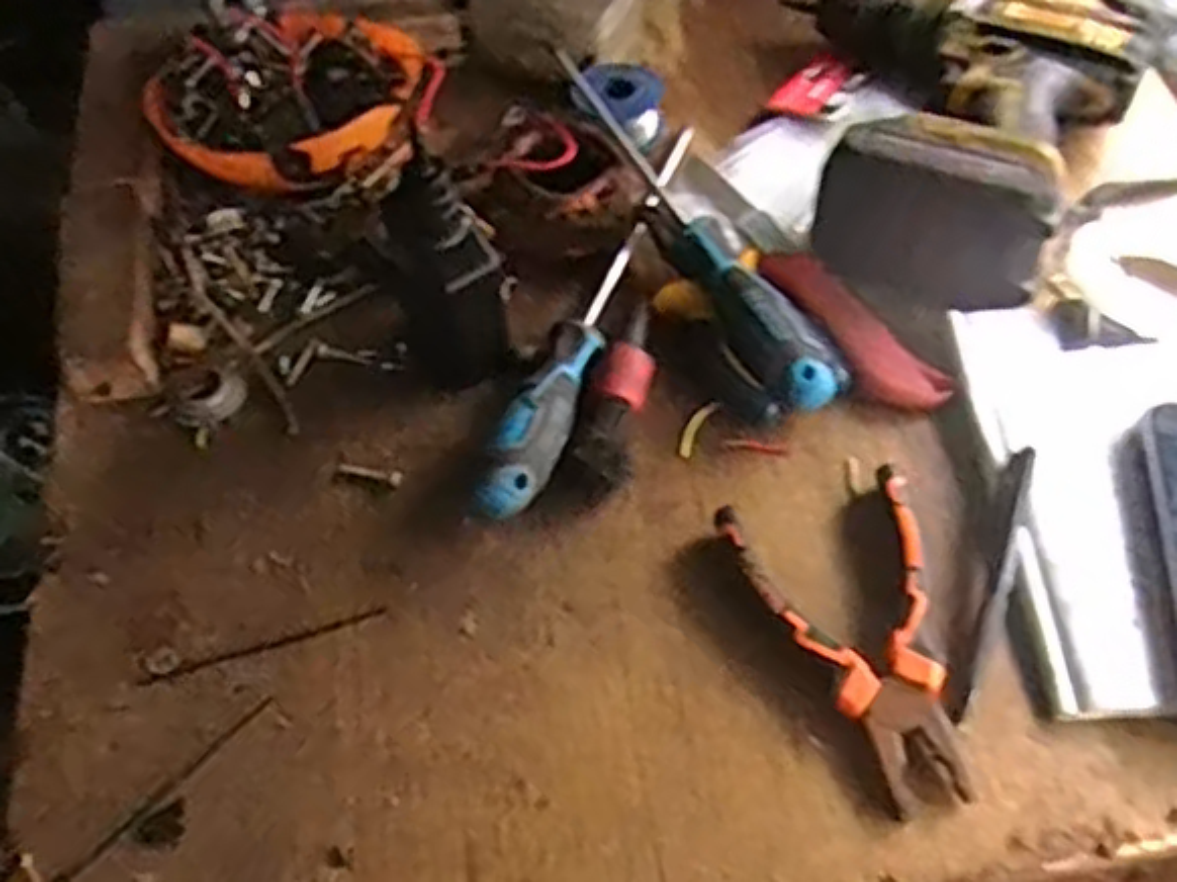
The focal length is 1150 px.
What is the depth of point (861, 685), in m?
0.471
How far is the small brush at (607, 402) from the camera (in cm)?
56.3
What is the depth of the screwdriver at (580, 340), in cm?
60.0
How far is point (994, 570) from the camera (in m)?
0.488
